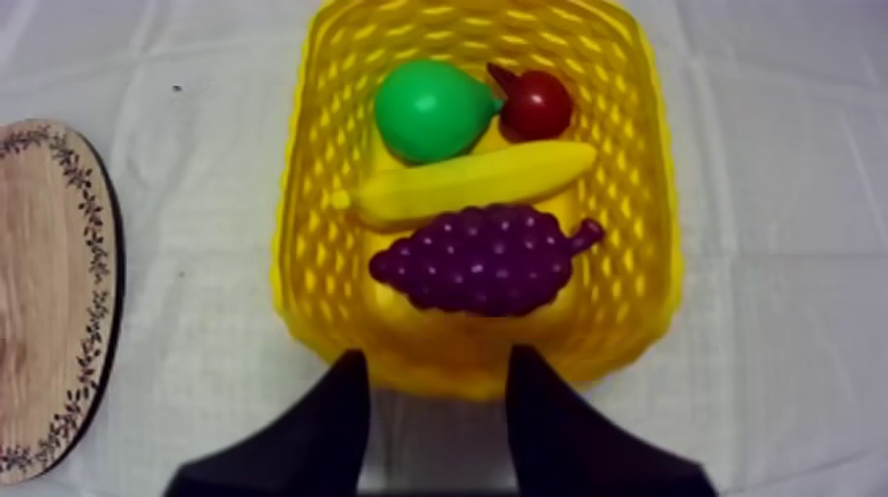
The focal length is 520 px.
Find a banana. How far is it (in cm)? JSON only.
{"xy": [463, 183], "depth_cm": 29.5}
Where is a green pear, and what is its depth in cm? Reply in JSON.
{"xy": [430, 110], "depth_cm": 28.7}
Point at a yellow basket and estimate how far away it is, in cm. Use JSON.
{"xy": [305, 238], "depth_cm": 23.5}
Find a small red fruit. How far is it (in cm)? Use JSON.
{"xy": [535, 103], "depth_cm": 30.6}
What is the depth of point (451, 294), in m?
0.256
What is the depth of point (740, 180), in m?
0.342
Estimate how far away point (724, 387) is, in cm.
30.4
